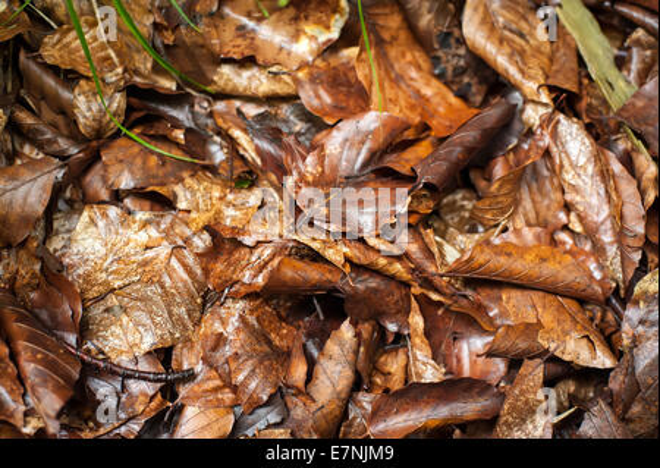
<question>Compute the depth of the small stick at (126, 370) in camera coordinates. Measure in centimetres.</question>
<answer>Close to 29.9 centimetres.</answer>
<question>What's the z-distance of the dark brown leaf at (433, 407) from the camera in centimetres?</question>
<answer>29.1 centimetres.</answer>
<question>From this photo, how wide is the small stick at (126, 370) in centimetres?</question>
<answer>I'd say 0.5 centimetres.</answer>
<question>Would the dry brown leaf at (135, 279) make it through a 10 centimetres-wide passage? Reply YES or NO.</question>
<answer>YES</answer>
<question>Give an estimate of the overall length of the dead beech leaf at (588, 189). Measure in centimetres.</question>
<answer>It's about 8.5 centimetres long.</answer>
